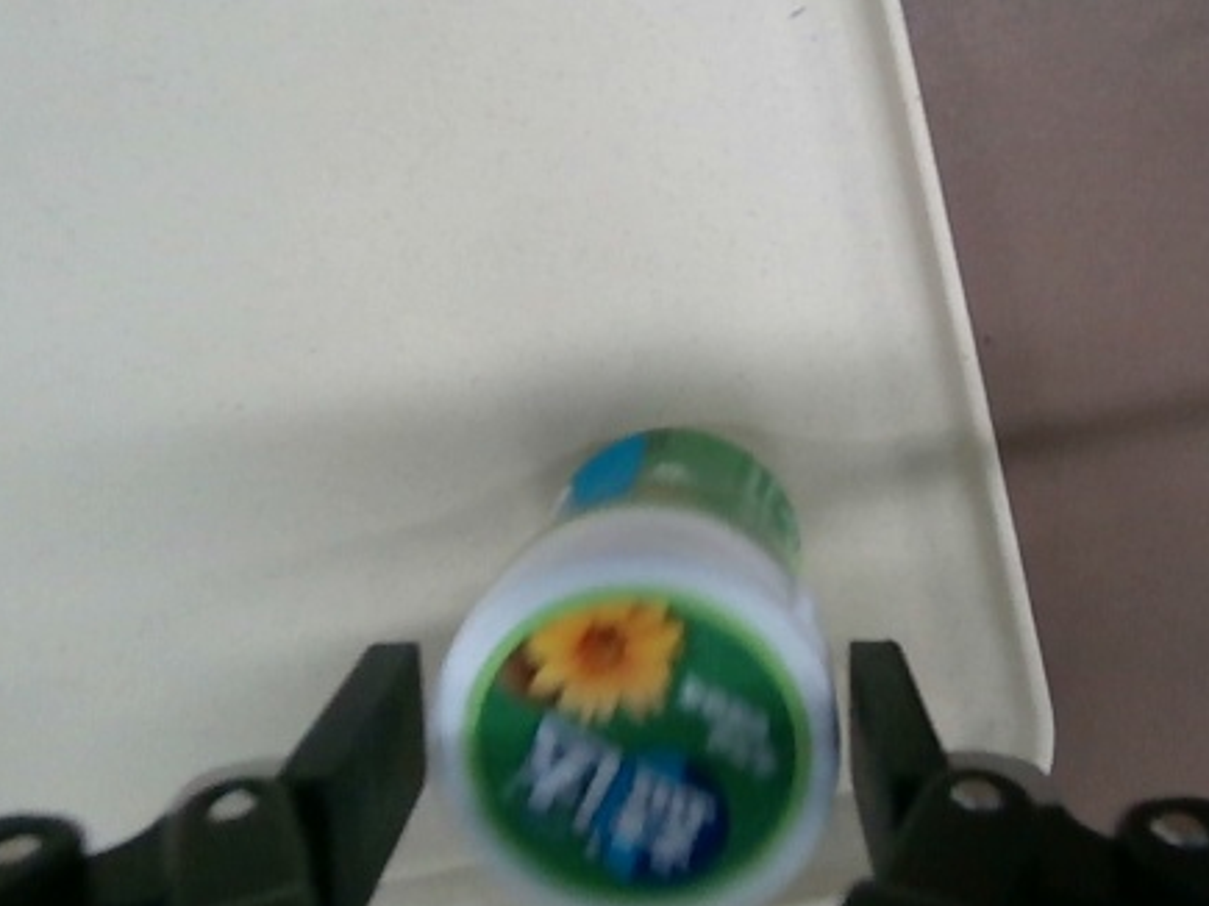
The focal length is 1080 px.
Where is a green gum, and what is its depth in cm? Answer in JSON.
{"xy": [640, 740], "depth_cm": 13.3}
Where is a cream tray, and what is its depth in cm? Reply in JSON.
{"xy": [365, 56], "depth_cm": 21.9}
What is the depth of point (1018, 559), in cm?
21.7
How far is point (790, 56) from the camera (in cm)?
21.5
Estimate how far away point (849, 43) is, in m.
0.214
